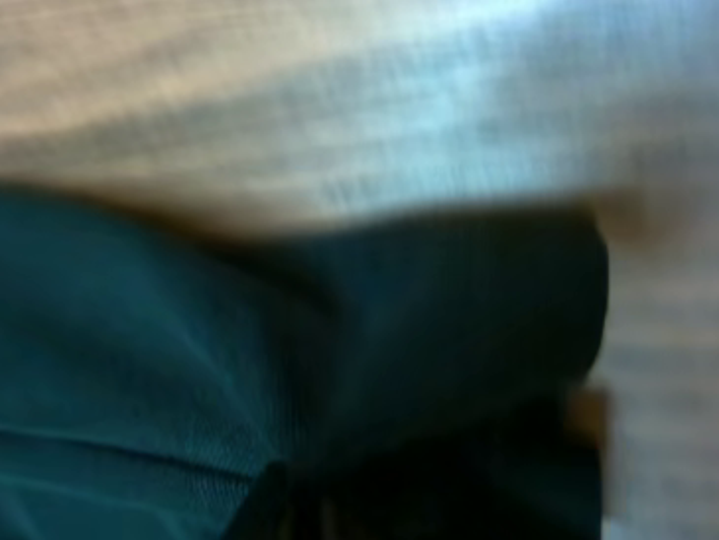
Q1. Judge whether pixel (x=584, y=418) lies more than 30 cm away from the camera. True or false?
A1. false

Q2. depth from camera for pixel (x=422, y=85)
In centimeters, please.
A2. 12.9

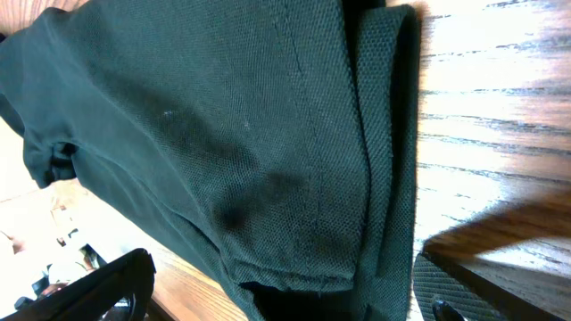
Q3. Judge whether pixel (x=521, y=222) lies more than 20 cm away from the camera. True or false?
A3. false

Q4. depth from camera for pixel (x=481, y=290)
In centimeters, please.
A4. 6.5

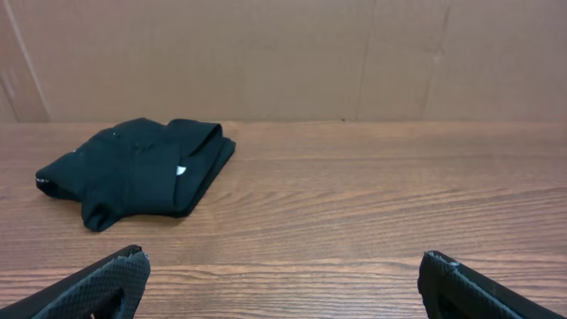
Q5. Judge whether pixel (x=455, y=172) lies more than 100 cm away from the camera. True or false?
A5. false

Q6. depth from camera for pixel (x=205, y=233)
In centimeters, please.
A6. 33.3

